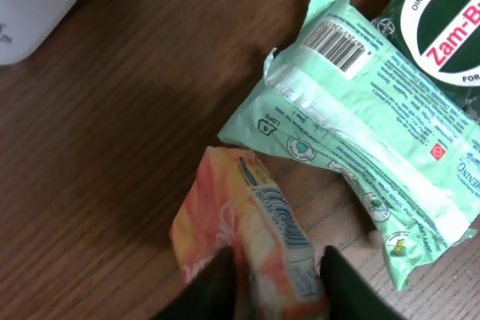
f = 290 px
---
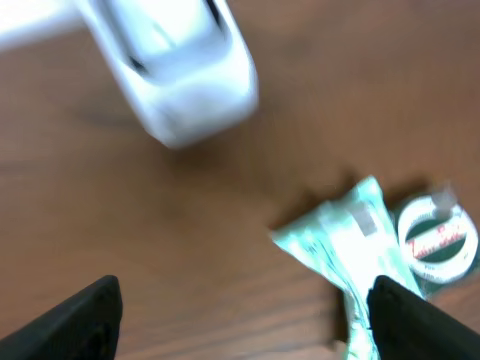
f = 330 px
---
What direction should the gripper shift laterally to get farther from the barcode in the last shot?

Left

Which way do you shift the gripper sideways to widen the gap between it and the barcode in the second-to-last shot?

Left

